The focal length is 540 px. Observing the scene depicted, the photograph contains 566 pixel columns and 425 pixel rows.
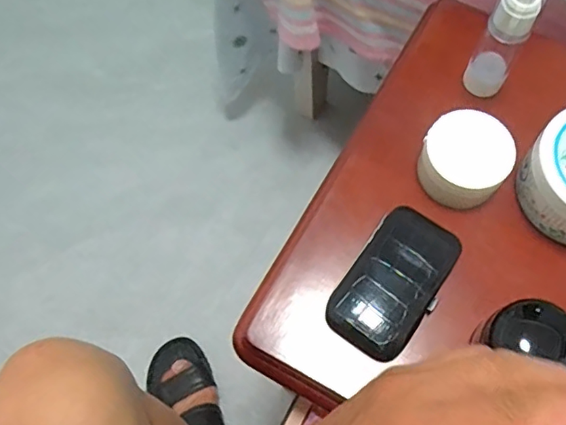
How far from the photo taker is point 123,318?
0.88m

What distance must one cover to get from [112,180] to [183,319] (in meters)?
0.32

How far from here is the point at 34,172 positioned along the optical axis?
1.07 metres

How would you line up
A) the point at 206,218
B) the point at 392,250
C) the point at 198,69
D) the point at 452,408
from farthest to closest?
the point at 198,69
the point at 206,218
the point at 392,250
the point at 452,408

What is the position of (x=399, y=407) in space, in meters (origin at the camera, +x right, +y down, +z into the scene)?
(0.050, 0.083, 0.229)

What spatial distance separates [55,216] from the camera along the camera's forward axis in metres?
1.01

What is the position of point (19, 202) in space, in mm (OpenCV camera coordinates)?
(-487, -18, 1039)

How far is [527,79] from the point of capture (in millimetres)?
471

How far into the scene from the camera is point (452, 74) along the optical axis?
46.1 cm

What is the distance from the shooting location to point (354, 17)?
0.65 m

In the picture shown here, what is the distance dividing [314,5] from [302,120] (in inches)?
13.67

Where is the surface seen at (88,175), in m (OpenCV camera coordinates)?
(-0.364, -0.069, 1.043)

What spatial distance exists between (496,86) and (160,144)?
0.74m

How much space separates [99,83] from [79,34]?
0.13m

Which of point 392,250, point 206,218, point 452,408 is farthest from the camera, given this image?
point 206,218

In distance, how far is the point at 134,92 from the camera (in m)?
1.15

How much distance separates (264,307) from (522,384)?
0.691 feet

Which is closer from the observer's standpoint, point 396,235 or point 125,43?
point 396,235

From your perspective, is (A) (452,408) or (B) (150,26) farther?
(B) (150,26)

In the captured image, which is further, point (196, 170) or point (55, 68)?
point (55, 68)

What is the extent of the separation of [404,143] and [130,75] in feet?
2.88

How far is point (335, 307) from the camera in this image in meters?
0.38

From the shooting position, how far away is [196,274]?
3.006 feet
